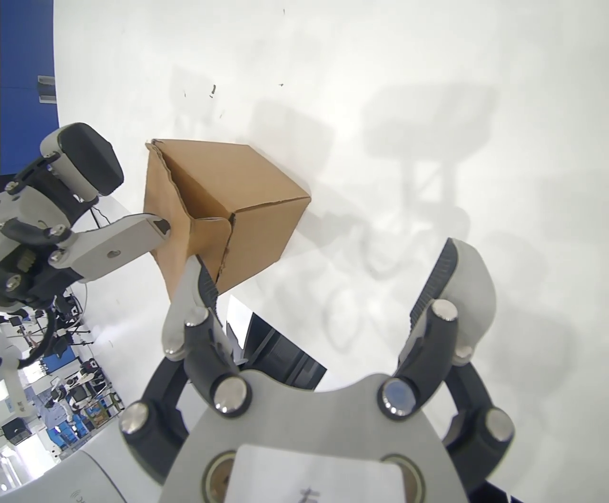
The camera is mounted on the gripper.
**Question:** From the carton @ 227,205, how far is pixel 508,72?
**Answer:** 15.7cm.

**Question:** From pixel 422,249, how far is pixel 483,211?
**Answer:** 4.1cm.

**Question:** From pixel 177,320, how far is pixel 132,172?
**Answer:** 33.2cm.

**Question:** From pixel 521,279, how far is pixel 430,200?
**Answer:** 7.0cm.

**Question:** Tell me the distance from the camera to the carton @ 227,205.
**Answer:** 11.5cm.

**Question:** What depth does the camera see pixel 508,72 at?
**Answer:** 11.0cm.

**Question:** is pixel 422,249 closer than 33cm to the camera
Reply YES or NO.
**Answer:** YES.

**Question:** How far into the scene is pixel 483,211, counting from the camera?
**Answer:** 13.3cm.

